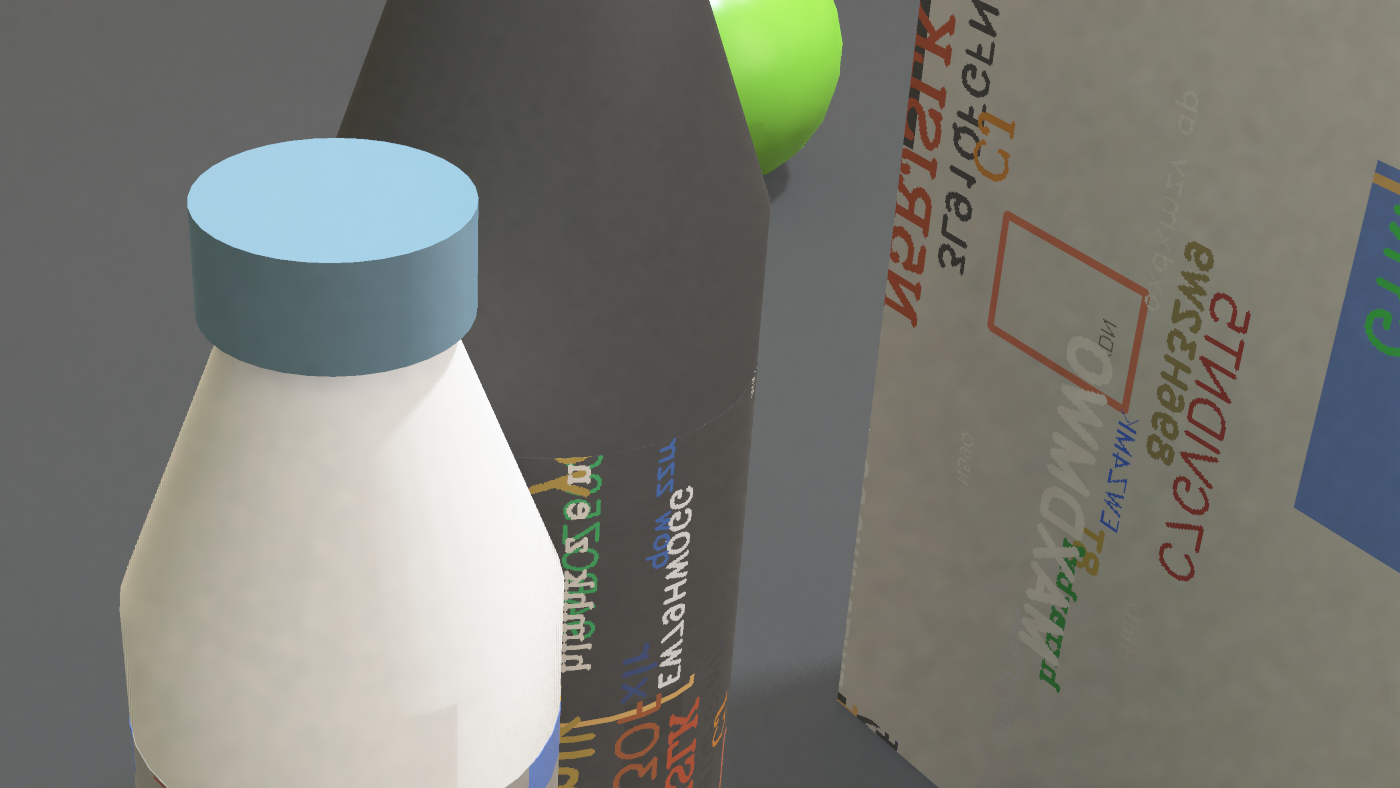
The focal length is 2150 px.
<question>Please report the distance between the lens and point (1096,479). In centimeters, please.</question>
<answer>33.9 cm</answer>
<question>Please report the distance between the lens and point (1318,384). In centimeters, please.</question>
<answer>29.7 cm</answer>
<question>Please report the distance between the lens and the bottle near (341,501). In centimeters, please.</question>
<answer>22.4 cm</answer>
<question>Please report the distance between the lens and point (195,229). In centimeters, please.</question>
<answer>21.8 cm</answer>
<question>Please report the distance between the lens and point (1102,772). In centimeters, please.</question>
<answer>35.6 cm</answer>
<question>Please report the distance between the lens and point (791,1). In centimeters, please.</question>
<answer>57.3 cm</answer>
